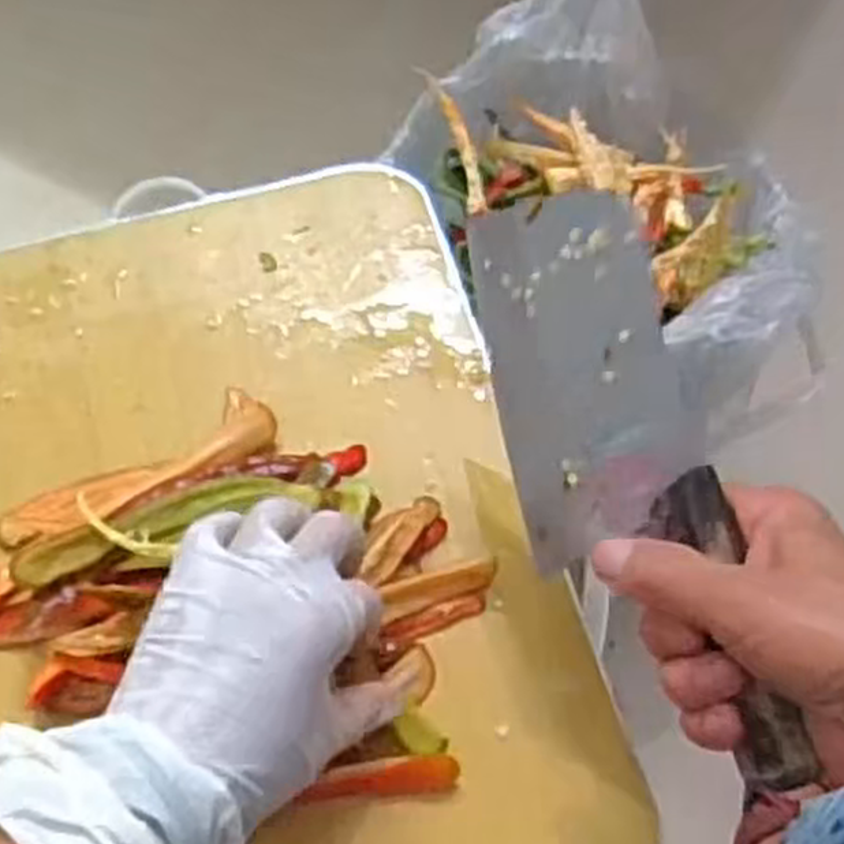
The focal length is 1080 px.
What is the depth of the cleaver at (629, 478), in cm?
40.4
